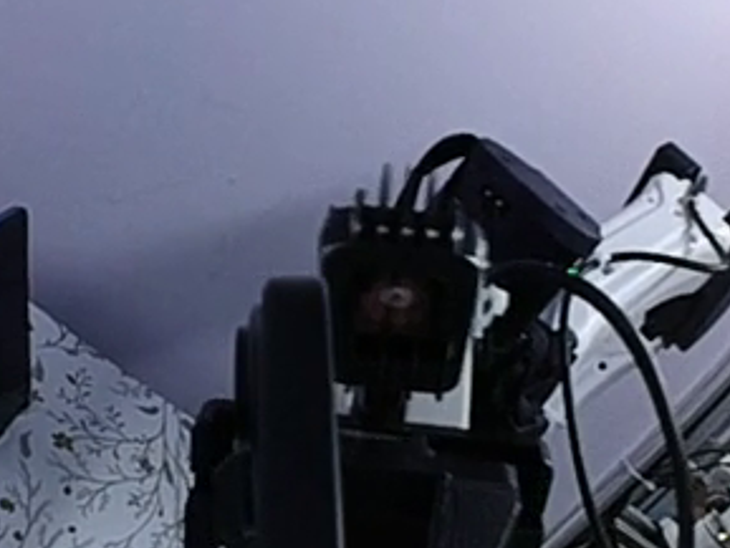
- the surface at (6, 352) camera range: 54 cm
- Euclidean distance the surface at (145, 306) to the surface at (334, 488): 73 cm
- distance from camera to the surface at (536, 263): 28 cm
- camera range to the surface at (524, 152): 74 cm
